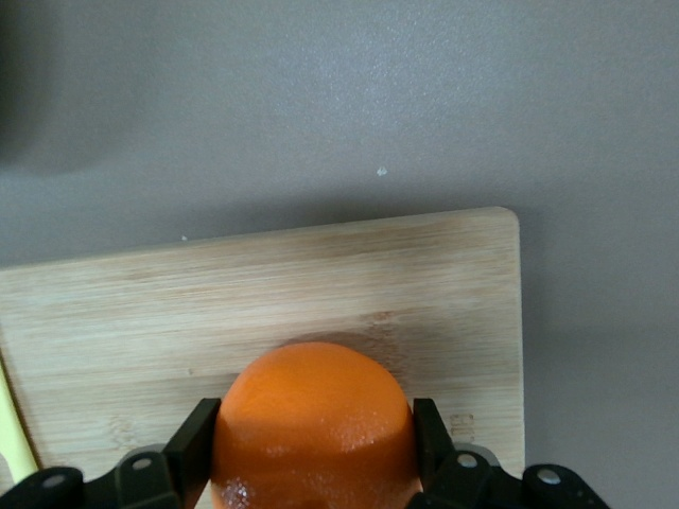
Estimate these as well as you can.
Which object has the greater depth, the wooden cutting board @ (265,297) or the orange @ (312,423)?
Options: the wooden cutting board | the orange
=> the wooden cutting board
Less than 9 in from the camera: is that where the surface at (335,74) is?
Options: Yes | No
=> Yes
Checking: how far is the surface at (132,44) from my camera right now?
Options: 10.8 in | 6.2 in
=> 6.2 in
